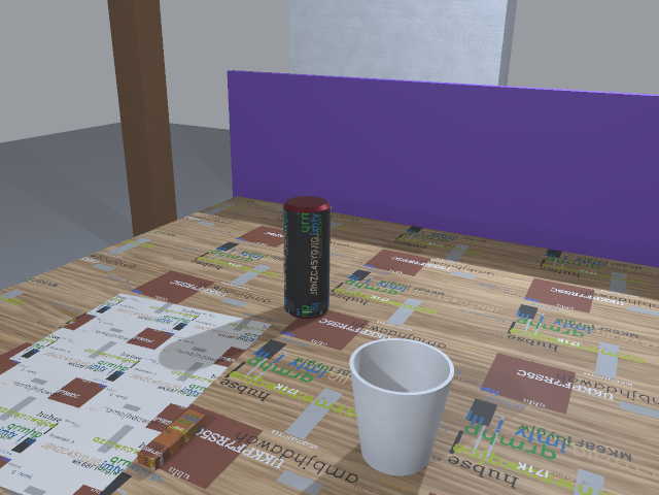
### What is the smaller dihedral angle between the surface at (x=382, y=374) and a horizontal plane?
Approx. 81 deg.

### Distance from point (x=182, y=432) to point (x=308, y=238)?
Approx. 24.9 centimetres.

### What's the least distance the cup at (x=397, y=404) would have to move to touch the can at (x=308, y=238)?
Approx. 19.2 centimetres.

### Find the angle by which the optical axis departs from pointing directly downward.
Approx. 69 deg.

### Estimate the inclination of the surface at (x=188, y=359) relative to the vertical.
Approx. 90 deg.

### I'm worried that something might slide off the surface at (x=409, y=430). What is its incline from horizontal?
Approx. 82 deg.

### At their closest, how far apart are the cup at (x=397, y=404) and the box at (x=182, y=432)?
Approx. 12.9 centimetres.

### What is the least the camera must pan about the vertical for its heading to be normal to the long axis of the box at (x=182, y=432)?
Approx. 64 deg.

